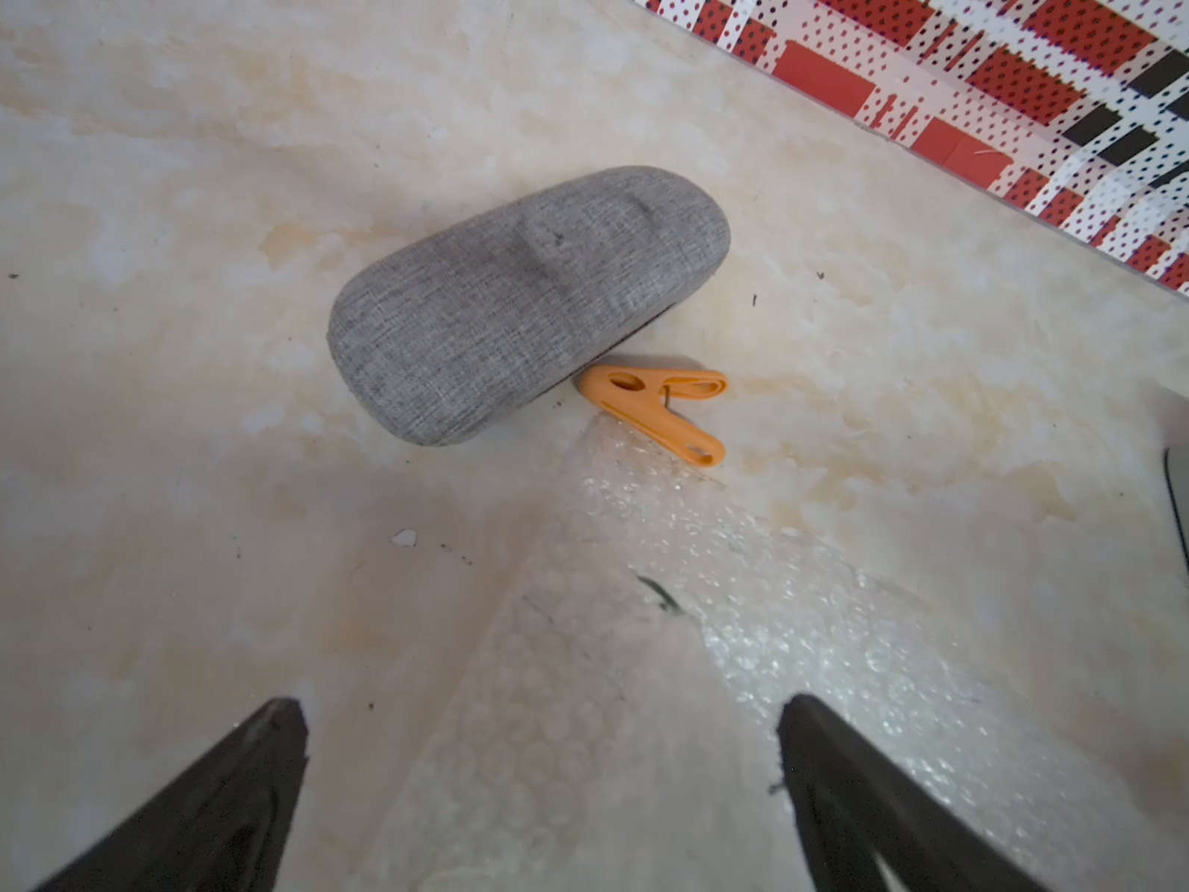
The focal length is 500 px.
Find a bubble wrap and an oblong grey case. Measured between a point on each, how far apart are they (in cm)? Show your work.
Bubble wrap: pixel (597, 772), depth ≈ 14.8 cm
Oblong grey case: pixel (498, 305), depth ≈ 15.1 cm
Difference across the image ≈ 13.3 cm
Depth difference = 15.1 − 14.8 = 0.3 cm
Total distance = √(difference across the image² + depth difference²) = √(13.3² + 0.3²) = 13.3 cm
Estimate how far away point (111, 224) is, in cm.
16.7
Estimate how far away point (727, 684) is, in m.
0.167
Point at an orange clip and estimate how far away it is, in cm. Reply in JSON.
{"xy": [627, 392], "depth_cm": 18.5}
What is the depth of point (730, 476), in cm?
19.6
